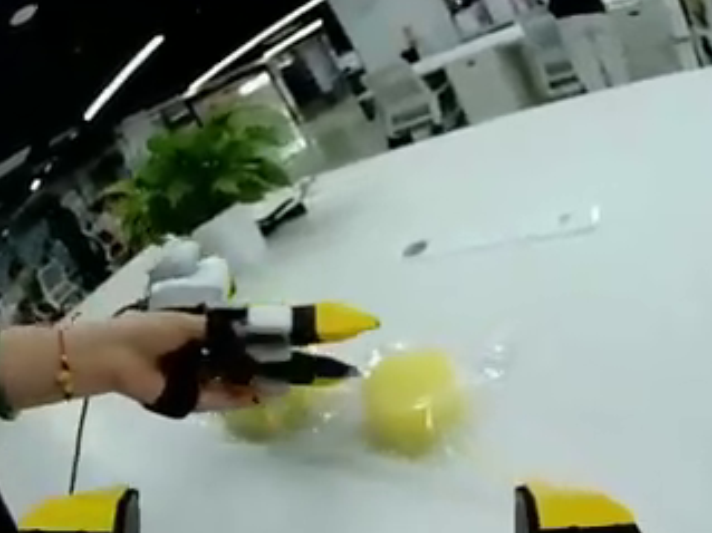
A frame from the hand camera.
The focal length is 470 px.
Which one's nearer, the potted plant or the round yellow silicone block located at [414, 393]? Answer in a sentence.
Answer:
I'd say the round yellow silicone block.
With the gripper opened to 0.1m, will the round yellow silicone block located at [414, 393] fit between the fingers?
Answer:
yes
